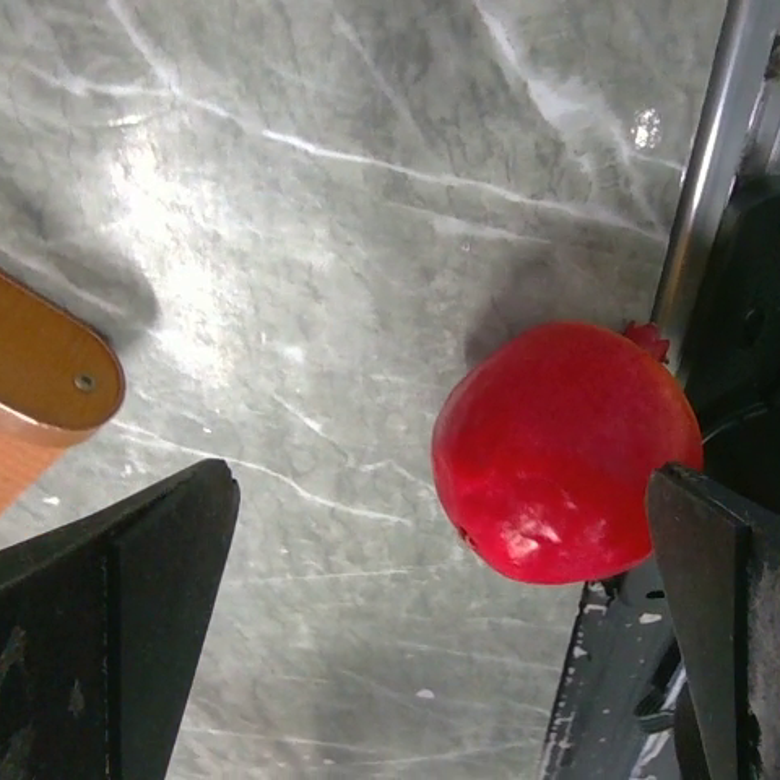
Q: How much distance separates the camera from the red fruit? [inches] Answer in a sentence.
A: That's 6.8 inches.
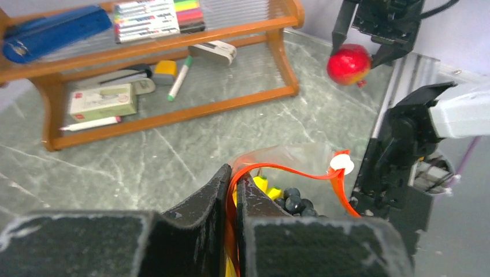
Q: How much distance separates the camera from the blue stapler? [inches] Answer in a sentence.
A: That's 14.5 inches.
